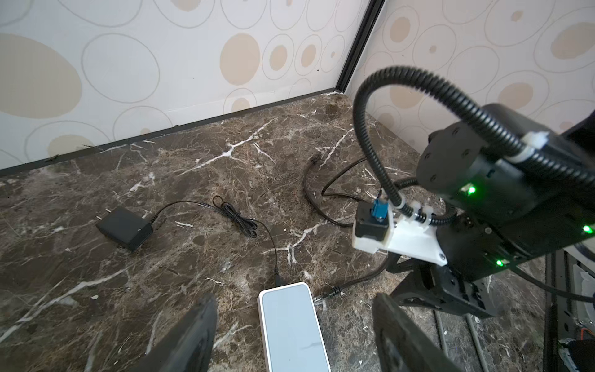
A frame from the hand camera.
**How far ahead of your fingertips is the black adapter plug at (122, 226), counting only the way the gripper faces?**
In the gripper's forward direction, the gap from the tips to the black adapter plug at (122, 226) measures 16.0 cm.

**Check: the black adapter plug at (122, 226) lies to the left of the end effector? Yes or no?**
yes

